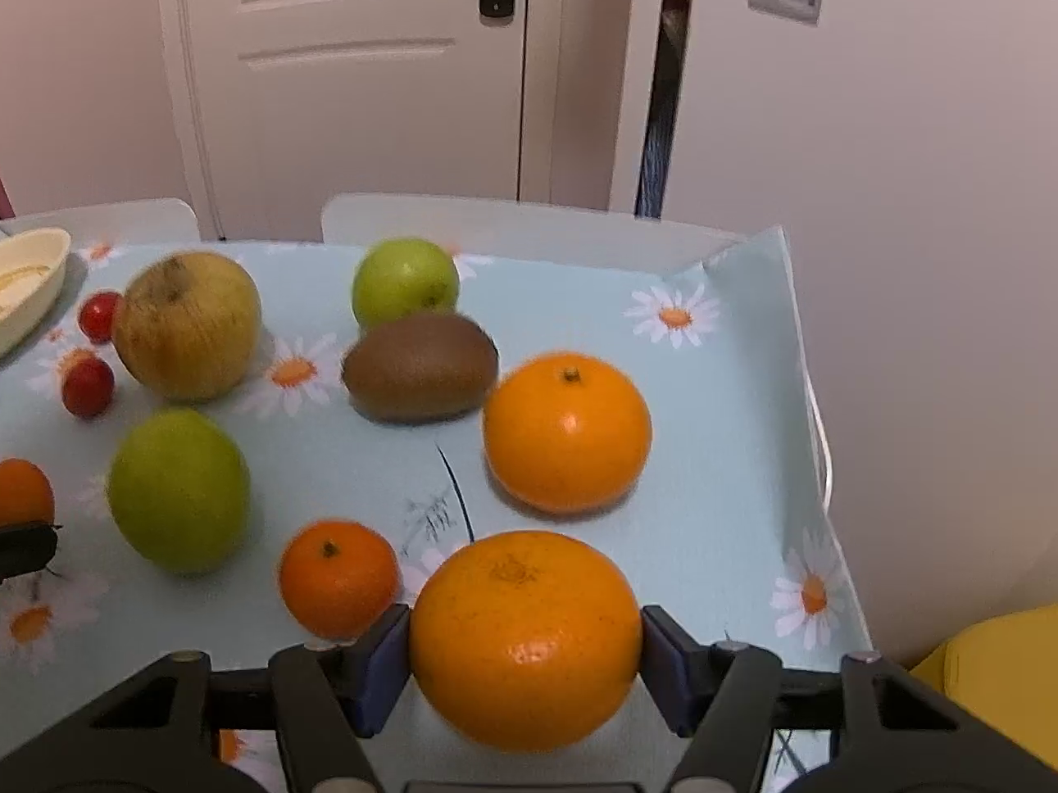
(1) With y measured upward from the image's bottom edge, is the y of the big orange at <524, 632> less than the y of the green fruit at <179, 481>?
Solution: Yes.
(2) In image coordinates where x increases rightward, what sign, negative or positive, does the horizontal displacement from the green fruit at <179, 481> to the big orange at <524, 632> have?
Solution: Positive.
(3) Moving the green fruit at <179, 481> away from the photo's centre by pushing: which side is the pusher on, right or left?
Solution: Right.
(4) If the robot collected items in top-down order as shown in the photo, which of the big orange at <524, 632> or the green fruit at <179, 481> would be collected later?
Solution: The big orange.
(5) For which would a laser rangefinder at the camera measure a shorter light flight time: the green fruit at <179, 481> or the big orange at <524, 632>?
Solution: The big orange.
(6) Suppose the big orange at <524, 632> and the green fruit at <179, 481> traded spots. Would the big orange at <524, 632> then be farther from the camera than the green fruit at <179, 481>?
Solution: Yes.
